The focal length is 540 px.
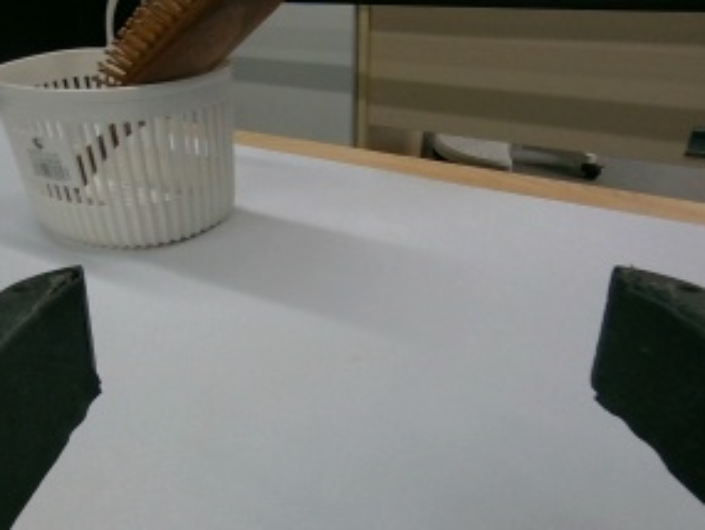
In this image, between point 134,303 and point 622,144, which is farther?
point 622,144

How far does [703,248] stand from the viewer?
33.9 cm

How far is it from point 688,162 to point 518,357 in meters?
1.300

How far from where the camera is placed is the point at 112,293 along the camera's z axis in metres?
0.282

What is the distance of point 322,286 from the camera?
295 mm

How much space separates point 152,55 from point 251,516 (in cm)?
22.1

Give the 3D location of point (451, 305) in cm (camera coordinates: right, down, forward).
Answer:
(4.9, 2.1, 28.2)

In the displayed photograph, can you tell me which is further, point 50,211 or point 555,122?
point 555,122

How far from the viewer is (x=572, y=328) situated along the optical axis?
268 millimetres

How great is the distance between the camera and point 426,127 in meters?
1.514

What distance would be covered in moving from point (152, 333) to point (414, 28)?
1326 mm

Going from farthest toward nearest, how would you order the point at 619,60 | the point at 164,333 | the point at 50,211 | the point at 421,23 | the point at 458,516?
1. the point at 421,23
2. the point at 619,60
3. the point at 50,211
4. the point at 164,333
5. the point at 458,516

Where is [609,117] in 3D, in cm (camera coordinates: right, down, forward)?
(60.2, -34.9, 133.1)

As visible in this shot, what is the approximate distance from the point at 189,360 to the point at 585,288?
0.207 m

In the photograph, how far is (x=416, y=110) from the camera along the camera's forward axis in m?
1.500

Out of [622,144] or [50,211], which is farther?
[622,144]

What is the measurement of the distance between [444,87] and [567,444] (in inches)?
53.22

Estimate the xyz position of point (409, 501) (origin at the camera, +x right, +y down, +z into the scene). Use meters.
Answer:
(0.018, 0.078, 0.183)

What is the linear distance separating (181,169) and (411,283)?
15.0 cm

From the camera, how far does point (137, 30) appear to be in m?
0.269

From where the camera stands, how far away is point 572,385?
0.235 meters

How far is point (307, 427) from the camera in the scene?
0.208 m

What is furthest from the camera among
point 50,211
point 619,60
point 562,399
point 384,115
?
point 384,115
